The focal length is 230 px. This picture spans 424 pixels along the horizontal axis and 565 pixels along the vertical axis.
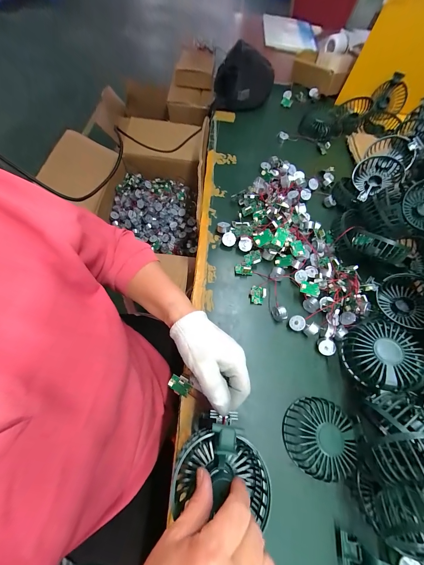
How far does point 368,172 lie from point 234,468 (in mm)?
592

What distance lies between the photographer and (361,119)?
574mm

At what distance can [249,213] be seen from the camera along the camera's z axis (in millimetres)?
442

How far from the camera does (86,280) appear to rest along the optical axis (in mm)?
250

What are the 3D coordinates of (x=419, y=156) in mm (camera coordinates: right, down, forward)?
(442, -269, 483)

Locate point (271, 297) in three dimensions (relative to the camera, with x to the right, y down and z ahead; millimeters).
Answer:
(97, 25, 369)

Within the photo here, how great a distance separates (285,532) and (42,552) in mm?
253

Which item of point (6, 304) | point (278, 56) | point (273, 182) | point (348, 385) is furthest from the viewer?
point (278, 56)

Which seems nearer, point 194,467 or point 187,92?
point 194,467

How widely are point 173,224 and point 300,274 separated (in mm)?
414

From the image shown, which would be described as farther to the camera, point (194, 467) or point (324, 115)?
point (324, 115)

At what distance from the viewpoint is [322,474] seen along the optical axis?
0.842 ft

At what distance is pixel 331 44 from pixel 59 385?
3.817 feet

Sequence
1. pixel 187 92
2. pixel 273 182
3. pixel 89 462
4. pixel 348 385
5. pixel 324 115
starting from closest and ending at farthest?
pixel 89 462 < pixel 348 385 < pixel 273 182 < pixel 324 115 < pixel 187 92

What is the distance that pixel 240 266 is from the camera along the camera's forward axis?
1.261 feet

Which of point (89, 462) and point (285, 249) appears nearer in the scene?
point (89, 462)

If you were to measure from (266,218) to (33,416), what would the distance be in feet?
1.28

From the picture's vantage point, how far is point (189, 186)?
2.451ft

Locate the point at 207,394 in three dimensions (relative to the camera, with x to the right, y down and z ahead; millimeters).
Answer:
(-4, 112, 227)

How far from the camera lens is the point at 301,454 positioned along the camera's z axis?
0.852 ft

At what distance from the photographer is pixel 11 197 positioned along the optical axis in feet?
0.64

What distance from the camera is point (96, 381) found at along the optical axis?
227mm

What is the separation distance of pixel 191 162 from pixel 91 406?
66.3cm
